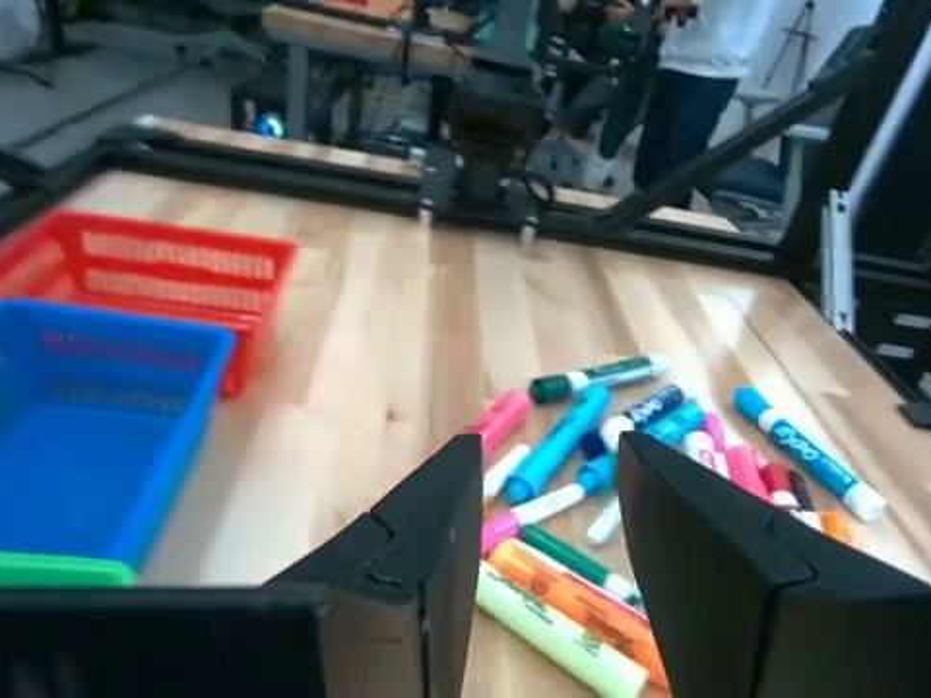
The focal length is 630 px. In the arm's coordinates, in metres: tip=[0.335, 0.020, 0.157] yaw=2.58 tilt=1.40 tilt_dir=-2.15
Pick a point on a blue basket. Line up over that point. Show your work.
Blue basket: pixel (39, 425)
Going straight down, the gripper lands: below the image
Offset right in the image ≈ -0.223 m
Offset up in the image ≈ 0.167 m
Image right, in the arm's axes = (cos(yaw), sin(yaw)) = (cos(2.58), sin(2.58)) = (-0.846, 0.533)
Image up, in the arm's axes = (-sin(yaw), cos(yaw)) = (-0.533, -0.846)
Move = offset right × image right + offset up × image up = -0.223 × (-0.846, 0.533) + 0.167 × (-0.533, -0.846) = (0.100, -0.260) m
New position = tip + move = (0.335, 0.020) + (0.100, -0.260) = (0.435, -0.240) m
Distance to move = √(0.100² + (-0.260)²) = 0.279 m
Lined up before the move (within 0.02 m)? 0.279 ≥ 0.02, so no
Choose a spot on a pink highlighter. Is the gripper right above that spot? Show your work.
Pink highlighter: pixel (505, 415)
Going straight down, the gripper lands: below the image
Offset right in the image ≈ 0.014 m
Offset up in the image ≈ 0.222 m
Image right, in the arm's axes = (cos(yaw), sin(yaw)) = (cos(2.58), sin(2.58)) = (-0.846, 0.533)
Image up, in the arm's axes = (-sin(yaw), cos(yaw)) = (-0.533, -0.846)
Move = offset right × image right + offset up × image up = 0.014 × (-0.846, 0.533) + 0.222 × (-0.533, -0.846) = (-0.130, -0.180) m
New position = tip + move = (0.335, 0.020) + (-0.130, -0.180) = (0.205, -0.160) m
Distance to move = √((-0.130)² + (-0.180)²) = 0.222 m
Lined up (within 0.02 m)? 0.222 ≥ 0.02, so no
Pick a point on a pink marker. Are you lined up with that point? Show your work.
Pink marker: pixel (741, 462)
Going straight down, the gripper lands: below the image
Offset right in the image ≈ 0.160 m
Offset up in the image ≈ 0.214 m
Image right, in the arm's axes = (cos(yaw), sin(yaw)) = (cos(2.58), sin(2.58)) = (-0.846, 0.533)
Image up, in the arm's axes = (-sin(yaw), cos(yaw)) = (-0.533, -0.846)
Move = offset right × image right + offset up × image up = 0.160 × (-0.846, 0.533) + 0.214 × (-0.533, -0.846) = (-0.249, -0.096) m
New position = tip + move = (0.335, 0.020) + (-0.249, -0.096) = (0.086, -0.076) m
Distance to move = √((-0.249)² + (-0.096)²) = 0.267 m
Lined up (within 0.02 m)? 0.267 ≥ 0.02, so no
